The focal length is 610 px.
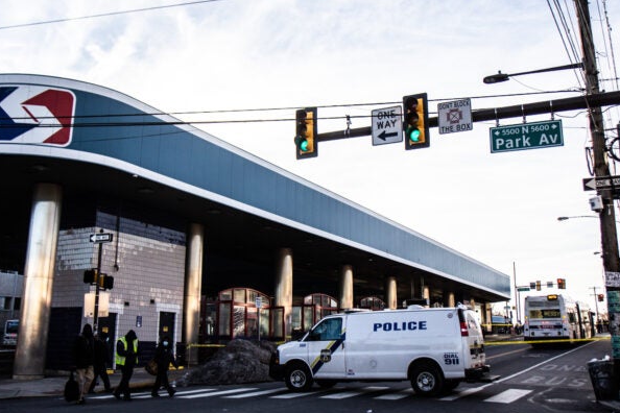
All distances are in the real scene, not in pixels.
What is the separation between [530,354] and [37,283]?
992 inches

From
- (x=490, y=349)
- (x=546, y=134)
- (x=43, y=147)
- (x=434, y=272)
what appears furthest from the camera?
(x=434, y=272)

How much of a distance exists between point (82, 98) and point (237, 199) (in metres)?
8.58

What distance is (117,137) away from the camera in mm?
21544

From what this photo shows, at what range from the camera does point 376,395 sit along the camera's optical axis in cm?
1547

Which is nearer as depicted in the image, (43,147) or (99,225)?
(43,147)

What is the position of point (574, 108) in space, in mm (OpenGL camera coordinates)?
(5954, 2198, -13595)

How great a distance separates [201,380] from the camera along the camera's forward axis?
20.3 metres

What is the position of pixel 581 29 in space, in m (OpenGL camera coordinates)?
(6.75, 4.40, -14.93)

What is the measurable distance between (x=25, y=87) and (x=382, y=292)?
56.5 metres

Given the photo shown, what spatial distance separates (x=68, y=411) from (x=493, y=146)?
11299 mm

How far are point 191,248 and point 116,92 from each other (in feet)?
33.8

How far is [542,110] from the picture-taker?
13783 millimetres

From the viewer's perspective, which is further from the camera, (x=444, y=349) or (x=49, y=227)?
(x=49, y=227)

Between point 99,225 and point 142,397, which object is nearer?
point 142,397

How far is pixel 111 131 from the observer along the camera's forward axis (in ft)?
69.8

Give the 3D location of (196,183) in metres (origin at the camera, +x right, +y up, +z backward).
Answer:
(-4.64, 0.97, -24.86)

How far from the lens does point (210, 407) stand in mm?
13521

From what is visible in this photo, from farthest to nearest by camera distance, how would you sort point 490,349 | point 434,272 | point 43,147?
point 434,272
point 490,349
point 43,147

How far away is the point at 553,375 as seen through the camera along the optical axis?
2051cm

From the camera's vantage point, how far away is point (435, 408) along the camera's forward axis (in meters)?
12.7

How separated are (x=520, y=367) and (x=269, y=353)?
9824mm

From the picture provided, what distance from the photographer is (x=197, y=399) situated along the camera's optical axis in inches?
601
